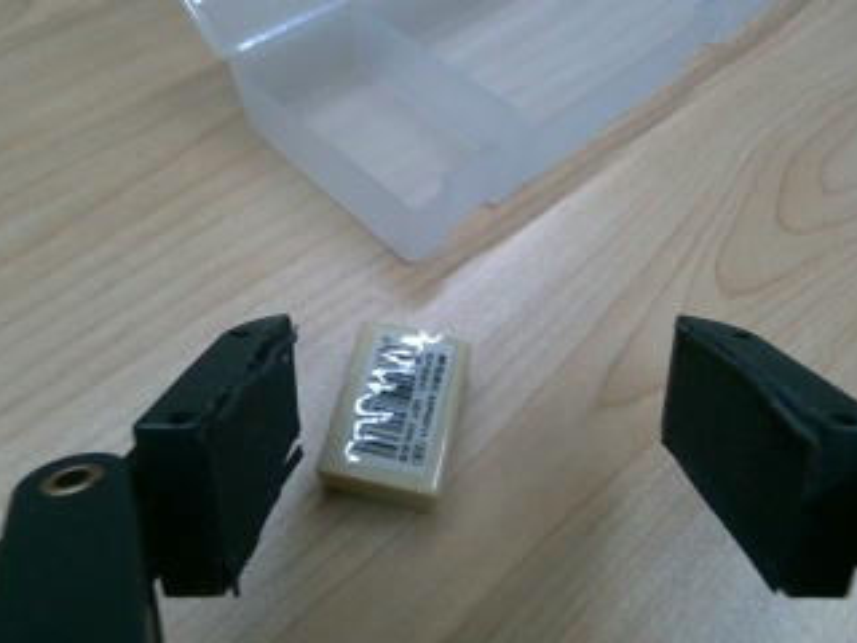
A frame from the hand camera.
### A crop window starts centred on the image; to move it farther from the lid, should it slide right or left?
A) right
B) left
A)

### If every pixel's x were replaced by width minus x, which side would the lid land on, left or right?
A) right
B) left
A)

